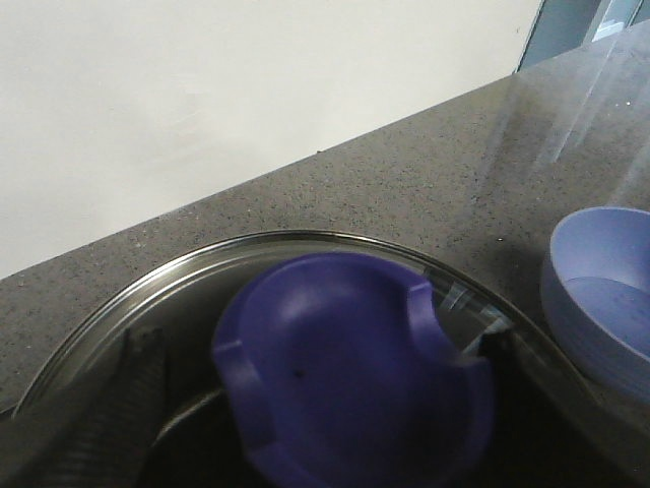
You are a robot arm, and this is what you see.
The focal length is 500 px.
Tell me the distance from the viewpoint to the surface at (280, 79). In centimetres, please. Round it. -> Maybe 42 centimetres.
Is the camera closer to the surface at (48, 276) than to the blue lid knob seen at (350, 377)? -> no
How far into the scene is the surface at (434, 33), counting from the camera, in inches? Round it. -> Around 21 inches.
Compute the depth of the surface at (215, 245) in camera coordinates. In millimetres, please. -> Somewhere near 198 millimetres.
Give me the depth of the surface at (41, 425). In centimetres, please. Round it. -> Approximately 7 centimetres.
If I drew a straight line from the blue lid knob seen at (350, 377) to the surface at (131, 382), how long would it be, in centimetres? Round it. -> About 5 centimetres, straight-line.
